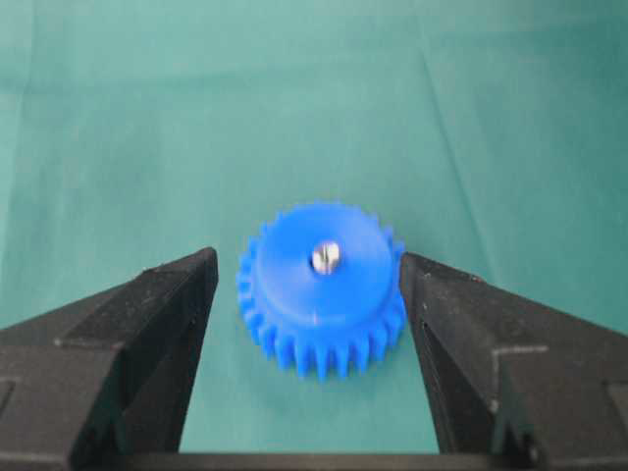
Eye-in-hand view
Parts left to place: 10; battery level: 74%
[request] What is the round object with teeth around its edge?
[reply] A blue gear
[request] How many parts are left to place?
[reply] 10 parts
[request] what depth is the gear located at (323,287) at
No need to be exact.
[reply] 27 cm
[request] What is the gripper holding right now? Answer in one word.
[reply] Nothing
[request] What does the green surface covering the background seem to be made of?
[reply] Cloth or fabric
